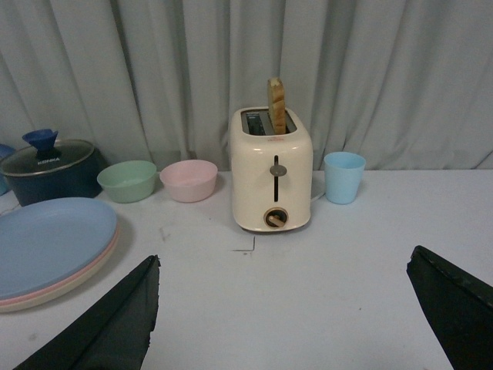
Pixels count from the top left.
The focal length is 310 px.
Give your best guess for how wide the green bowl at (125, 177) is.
That'd be about 11.5 cm.

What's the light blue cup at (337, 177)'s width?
roughly 6.5 cm

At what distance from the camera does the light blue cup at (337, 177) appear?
Around 56.6 cm.

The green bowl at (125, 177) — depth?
That's 67.4 cm.

